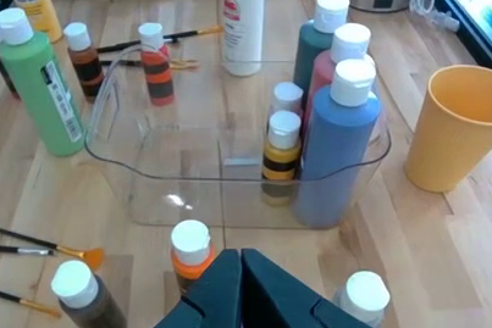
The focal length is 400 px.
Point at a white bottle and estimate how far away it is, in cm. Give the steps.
Location: (244, 26)
Edges: (225, 31), (263, 31)
Size in the image = 263 - 225 = 38 px
Real size: about 4.8 cm
Distance = focal length * real size / size in the image = 400 * 4.8 / 38 = 50.5 cm
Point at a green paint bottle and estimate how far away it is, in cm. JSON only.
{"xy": [25, 50], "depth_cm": 36.6}
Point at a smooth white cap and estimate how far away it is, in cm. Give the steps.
Location: (331, 7)
Edges: (315, 11), (346, 15)
Size in the image = sqrt((346 - 315)^2 + (15 - 11)^2) = 31 px
Real size: about 2.7 cm
Distance = focal length * real size / size in the image = 400 * 2.7 / 31 = 34.8 cm
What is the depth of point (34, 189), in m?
0.44
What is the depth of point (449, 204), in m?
0.40
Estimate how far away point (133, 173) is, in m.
0.33
